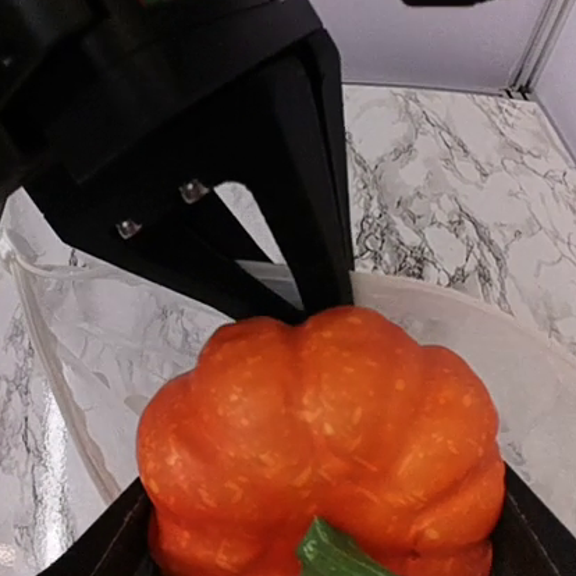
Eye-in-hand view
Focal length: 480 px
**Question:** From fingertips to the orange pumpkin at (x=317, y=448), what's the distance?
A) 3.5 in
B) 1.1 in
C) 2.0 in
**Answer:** B

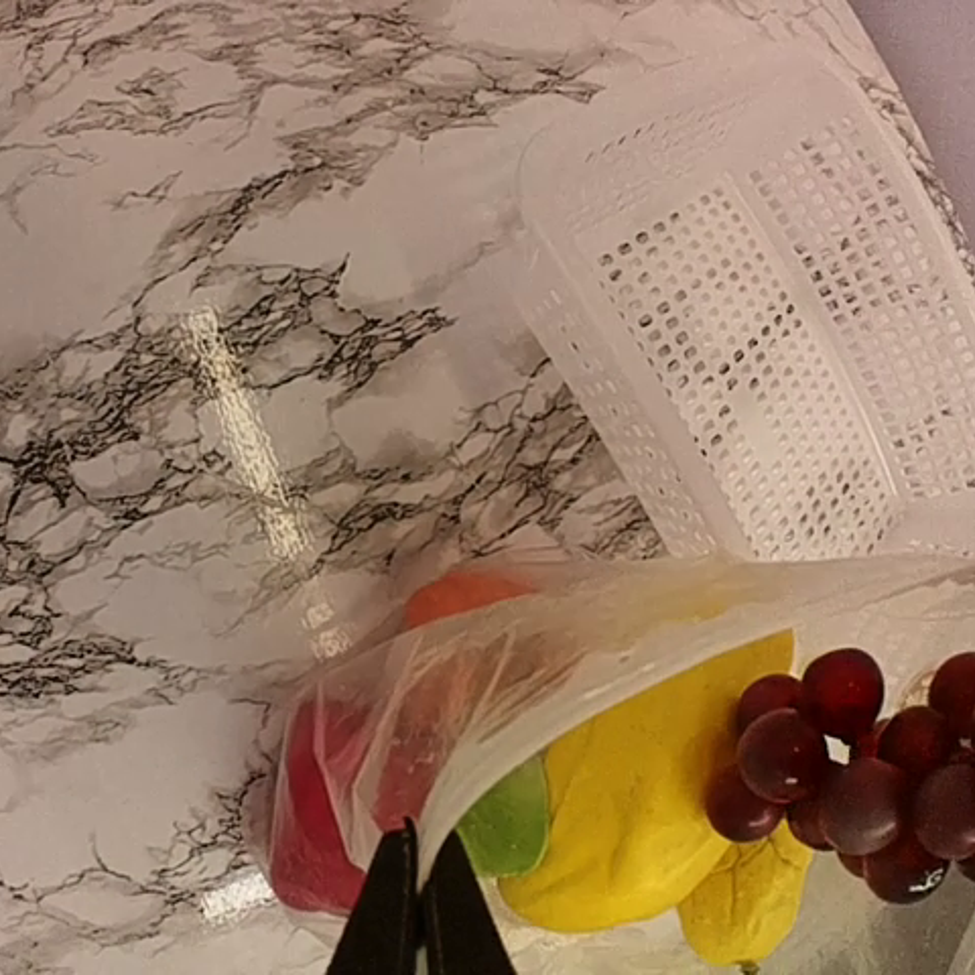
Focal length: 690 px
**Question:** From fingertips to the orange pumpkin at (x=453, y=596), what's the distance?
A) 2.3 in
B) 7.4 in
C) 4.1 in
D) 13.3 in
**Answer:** B

